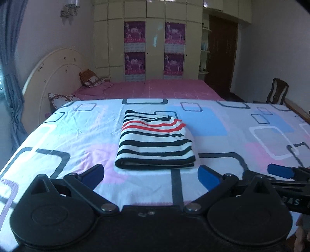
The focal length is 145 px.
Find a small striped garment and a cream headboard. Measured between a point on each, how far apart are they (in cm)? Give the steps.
Small striped garment: pixel (155, 141), depth ≈ 40.6 cm
Cream headboard: pixel (54, 77), depth ≈ 112.6 cm
Offset across the image ≈ 113.3 cm
Depth offset = 112.6 − 40.6 = 72.0 cm
Distance = √(offset across the image² + depth offset²) = √(113.3² + 72.0²) = 134.2 cm
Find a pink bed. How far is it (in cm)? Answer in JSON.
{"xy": [151, 89], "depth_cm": 169.6}
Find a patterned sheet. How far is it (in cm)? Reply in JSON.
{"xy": [67, 132], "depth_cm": 49.4}
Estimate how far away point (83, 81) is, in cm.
177.3
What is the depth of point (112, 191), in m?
0.301
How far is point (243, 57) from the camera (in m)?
2.640
